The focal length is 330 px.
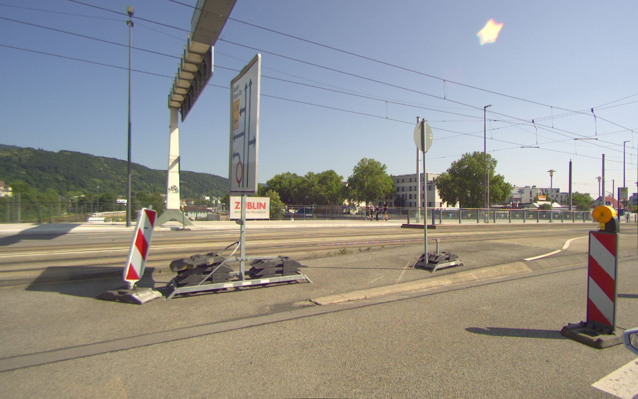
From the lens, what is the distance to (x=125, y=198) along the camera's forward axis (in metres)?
19.2

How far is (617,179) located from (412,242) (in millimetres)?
37847

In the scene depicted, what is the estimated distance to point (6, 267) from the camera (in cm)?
588

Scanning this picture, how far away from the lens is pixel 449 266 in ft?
22.6

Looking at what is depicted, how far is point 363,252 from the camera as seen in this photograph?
27.5 feet

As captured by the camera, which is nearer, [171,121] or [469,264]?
[469,264]

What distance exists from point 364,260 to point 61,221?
852 inches

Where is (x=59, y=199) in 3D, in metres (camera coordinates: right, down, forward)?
(-16.97, -0.11, 21.21)

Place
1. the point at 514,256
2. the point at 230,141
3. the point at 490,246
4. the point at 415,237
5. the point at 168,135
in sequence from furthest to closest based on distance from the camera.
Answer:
the point at 168,135
the point at 415,237
the point at 490,246
the point at 514,256
the point at 230,141

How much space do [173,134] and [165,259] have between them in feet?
51.8

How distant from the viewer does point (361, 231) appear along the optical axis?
45.6ft

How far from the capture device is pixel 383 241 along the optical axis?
10587mm

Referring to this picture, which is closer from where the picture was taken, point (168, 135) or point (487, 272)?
point (487, 272)

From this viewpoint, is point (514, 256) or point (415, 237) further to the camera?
point (415, 237)

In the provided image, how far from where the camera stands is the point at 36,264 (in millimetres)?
6010

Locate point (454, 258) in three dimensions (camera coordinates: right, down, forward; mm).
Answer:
(2896, 1187, 7139)

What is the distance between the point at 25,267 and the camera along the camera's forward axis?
5885mm

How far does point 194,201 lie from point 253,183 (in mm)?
22266

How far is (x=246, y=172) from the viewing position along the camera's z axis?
5201 mm

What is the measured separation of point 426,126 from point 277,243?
17.0 ft

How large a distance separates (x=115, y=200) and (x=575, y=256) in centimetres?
2539

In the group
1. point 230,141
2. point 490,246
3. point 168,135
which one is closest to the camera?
point 230,141

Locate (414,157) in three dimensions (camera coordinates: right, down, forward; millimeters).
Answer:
(8883, -4088, 31205)
